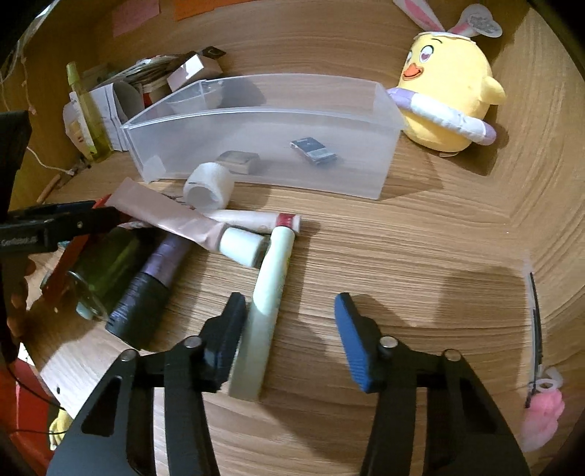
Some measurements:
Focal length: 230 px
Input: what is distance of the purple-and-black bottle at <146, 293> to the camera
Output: 0.112 meters
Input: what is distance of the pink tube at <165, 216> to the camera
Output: 0.141 meters
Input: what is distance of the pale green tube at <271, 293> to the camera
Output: 0.121 meters
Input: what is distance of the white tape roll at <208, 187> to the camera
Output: 0.152 meters
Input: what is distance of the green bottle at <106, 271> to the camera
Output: 0.107 meters
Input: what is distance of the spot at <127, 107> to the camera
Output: 0.248 meters
